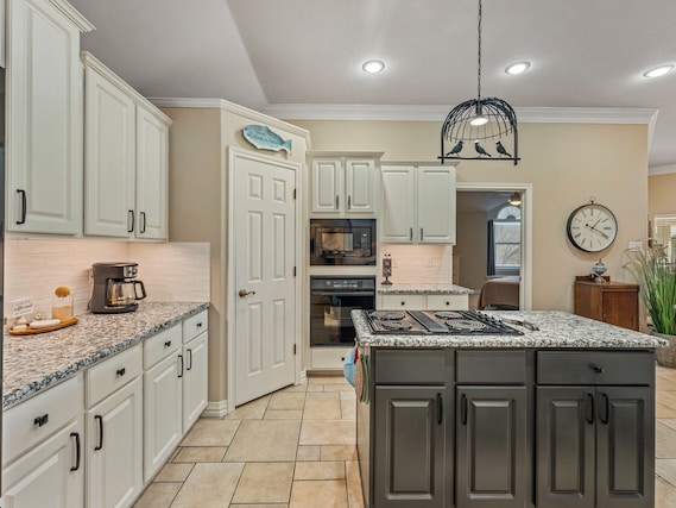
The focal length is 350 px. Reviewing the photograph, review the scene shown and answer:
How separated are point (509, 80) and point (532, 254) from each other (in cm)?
196

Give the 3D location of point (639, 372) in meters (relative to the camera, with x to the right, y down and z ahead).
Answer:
(1.45, 0.57, 1.69)

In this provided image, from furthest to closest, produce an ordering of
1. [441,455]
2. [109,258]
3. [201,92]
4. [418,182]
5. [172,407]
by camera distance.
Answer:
1. [418,182]
2. [201,92]
3. [109,258]
4. [172,407]
5. [441,455]

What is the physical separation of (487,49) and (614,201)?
273 cm

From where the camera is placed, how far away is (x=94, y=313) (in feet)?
7.42

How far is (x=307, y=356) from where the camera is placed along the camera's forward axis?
3.60 metres

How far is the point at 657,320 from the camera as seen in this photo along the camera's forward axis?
13.4 feet

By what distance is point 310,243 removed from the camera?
360 centimetres

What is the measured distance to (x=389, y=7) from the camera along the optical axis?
92.7 inches

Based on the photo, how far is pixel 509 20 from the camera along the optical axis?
2.50 m

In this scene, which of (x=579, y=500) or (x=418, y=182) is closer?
(x=579, y=500)

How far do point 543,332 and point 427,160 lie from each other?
8.97 feet

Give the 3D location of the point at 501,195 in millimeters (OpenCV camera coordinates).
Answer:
(3469, -1236, 7446)

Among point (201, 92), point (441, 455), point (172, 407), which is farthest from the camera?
point (201, 92)

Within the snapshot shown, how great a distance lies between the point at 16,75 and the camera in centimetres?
138

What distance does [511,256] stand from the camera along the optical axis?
27.2 ft

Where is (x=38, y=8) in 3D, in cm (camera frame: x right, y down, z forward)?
(-128, -105, 148)

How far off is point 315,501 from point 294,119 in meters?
3.60

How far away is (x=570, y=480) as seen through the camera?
1.68 meters

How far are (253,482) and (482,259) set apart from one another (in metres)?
7.44

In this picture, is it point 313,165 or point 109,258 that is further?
point 313,165

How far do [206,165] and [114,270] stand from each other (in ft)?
3.50

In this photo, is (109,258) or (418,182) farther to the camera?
(418,182)
